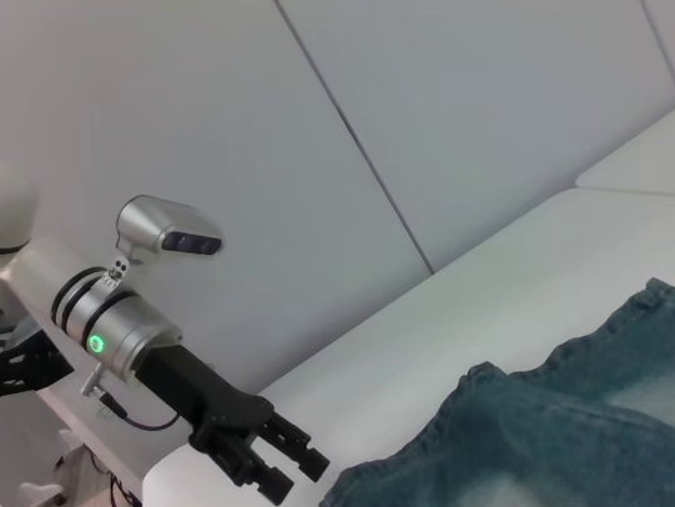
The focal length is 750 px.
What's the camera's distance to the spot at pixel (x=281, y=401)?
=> I'd estimate 796 millimetres.
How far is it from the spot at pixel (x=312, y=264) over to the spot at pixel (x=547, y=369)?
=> 359 millimetres or so.
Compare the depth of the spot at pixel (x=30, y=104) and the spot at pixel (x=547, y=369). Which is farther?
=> That would be the spot at pixel (x=30, y=104).
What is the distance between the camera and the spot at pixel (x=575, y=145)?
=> It's roughly 913 millimetres from the lens.
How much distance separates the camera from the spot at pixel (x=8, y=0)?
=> That's 726 millimetres.
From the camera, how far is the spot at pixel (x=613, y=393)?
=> The spot at pixel (x=613, y=393) sits about 499 millimetres away.
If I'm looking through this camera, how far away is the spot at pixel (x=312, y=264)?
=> About 858 millimetres from the camera.
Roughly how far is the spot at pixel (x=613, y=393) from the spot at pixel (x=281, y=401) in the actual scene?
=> They're about 388 millimetres apart.
